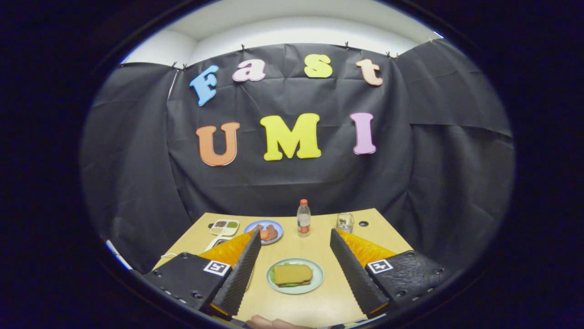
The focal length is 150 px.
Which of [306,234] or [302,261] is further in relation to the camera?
[306,234]

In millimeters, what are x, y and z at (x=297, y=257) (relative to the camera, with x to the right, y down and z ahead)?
(4, 428, 500)

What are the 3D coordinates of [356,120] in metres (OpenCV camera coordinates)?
(0.380, -0.339, 0.839)

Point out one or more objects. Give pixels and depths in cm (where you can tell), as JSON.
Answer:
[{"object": "divided white tray", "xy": [224, 226], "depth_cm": 68.6}, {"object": "pale green plate", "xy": [315, 281]}, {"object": "clear glass", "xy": [345, 222]}, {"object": "orange cap", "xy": [304, 202], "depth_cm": 60.1}]

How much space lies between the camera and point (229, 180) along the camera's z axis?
2.992 ft

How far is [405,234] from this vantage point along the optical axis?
0.798 metres

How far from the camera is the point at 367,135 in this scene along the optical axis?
2.810ft

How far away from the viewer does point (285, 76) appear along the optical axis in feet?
2.562

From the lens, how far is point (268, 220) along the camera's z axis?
2.478ft

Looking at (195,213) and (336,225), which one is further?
(195,213)

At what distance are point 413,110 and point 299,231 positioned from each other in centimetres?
115.9

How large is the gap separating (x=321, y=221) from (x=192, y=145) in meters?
1.034

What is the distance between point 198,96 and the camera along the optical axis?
764 mm

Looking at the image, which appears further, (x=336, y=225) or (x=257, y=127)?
(x=257, y=127)

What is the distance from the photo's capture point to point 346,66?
0.762 m

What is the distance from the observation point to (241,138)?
0.874m

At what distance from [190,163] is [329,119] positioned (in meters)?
1.021

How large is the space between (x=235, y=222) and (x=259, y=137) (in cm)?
60.8
